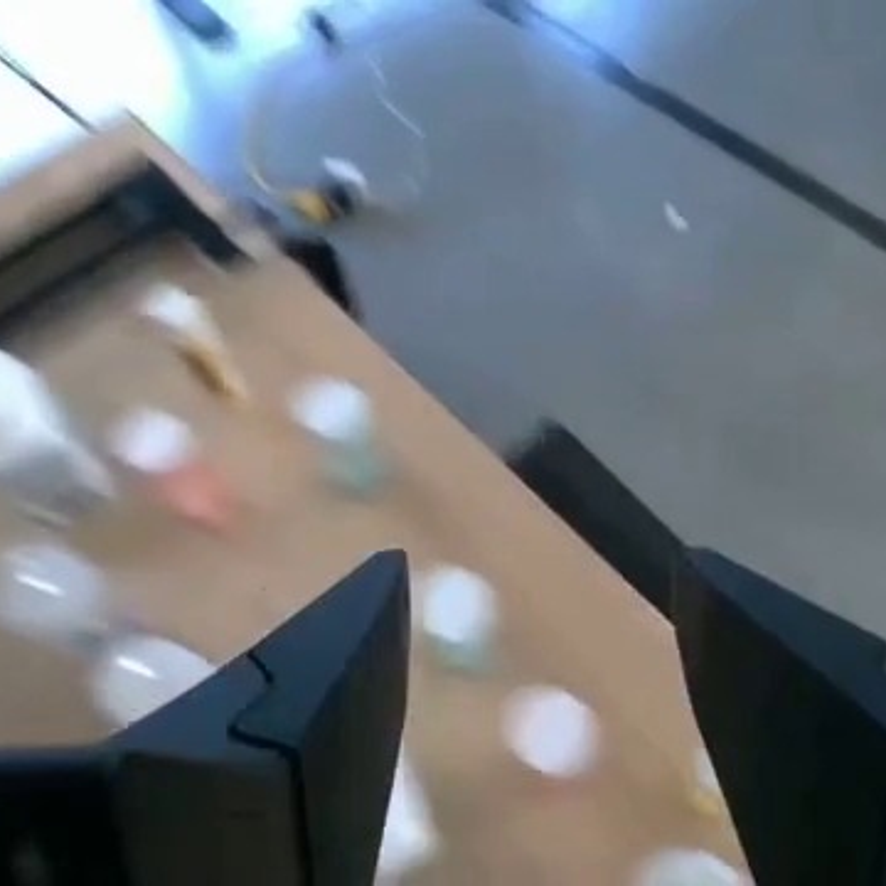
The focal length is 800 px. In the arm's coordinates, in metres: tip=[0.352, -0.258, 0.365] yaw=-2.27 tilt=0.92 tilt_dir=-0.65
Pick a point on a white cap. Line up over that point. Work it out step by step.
White cap: pixel (552, 727)
Going straight down, the gripper lands at: (545, 809)
Error right in the picture ~ 0.003 m
Error up in the picture ~ 0.017 m
Picture right, in the arm's axes = (cos(yaw), sin(yaw)) = (cos(-2.27), sin(-2.27)) = (-0.644, -0.765)
Picture up, in the arm's axes = (-sin(yaw), cos(yaw)) = (0.765, -0.644)
Move = error right * picture right + error up * picture up = 0.003 * (-0.644, -0.765) + 0.017 * (0.765, -0.644) = (0.011, -0.013) m
Goal = tip + move = (0.352, -0.258) + (0.011, -0.013) = (0.363, -0.271) m
Length of the move = sqrt(0.011**2 + (-0.013)**2) = 0.017 m
Lined up to begin with (within 0.02 m)? 0.017 < 0.02, so yes
